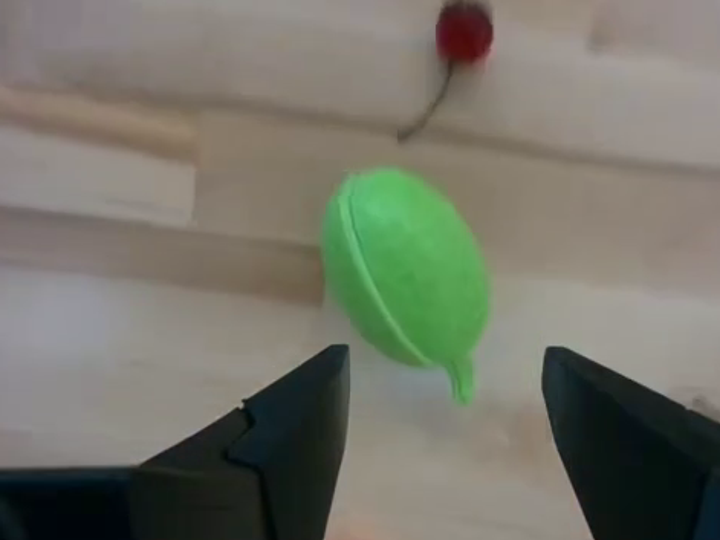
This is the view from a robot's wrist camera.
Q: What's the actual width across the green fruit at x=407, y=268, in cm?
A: 6.2
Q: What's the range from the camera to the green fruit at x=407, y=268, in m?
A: 0.147
